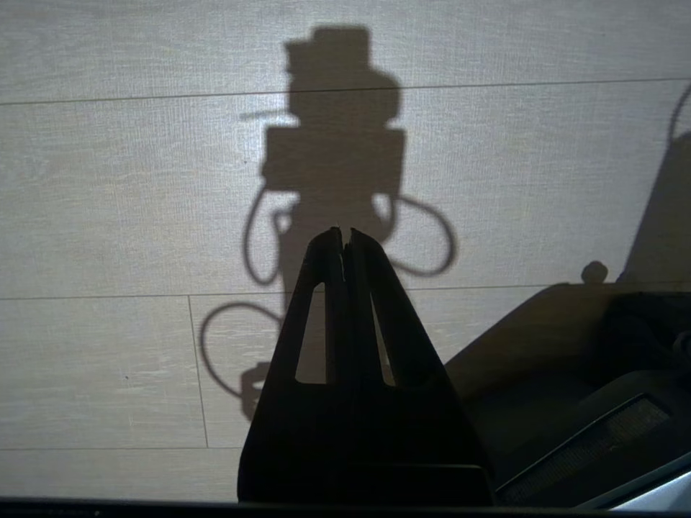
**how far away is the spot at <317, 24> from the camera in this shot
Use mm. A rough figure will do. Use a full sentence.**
The spot at <317, 24> has a depth from the camera of 409 mm.

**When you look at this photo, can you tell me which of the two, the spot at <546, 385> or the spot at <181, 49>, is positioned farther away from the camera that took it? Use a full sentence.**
Of the two, the spot at <546, 385> and the spot at <181, 49>, the farther is the spot at <546, 385>.

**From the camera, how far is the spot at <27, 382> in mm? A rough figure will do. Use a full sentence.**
Along the camera's viewing axis, the spot at <27, 382> is 497 mm out.

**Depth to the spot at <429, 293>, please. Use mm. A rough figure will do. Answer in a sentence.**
The camera's distance to the spot at <429, 293> comes out to 493 mm.

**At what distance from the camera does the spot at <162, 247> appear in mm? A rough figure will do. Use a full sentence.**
The camera is separated from the spot at <162, 247> by 458 mm.

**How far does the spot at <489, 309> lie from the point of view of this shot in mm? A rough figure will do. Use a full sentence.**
Along the camera's viewing axis, the spot at <489, 309> is 502 mm out.

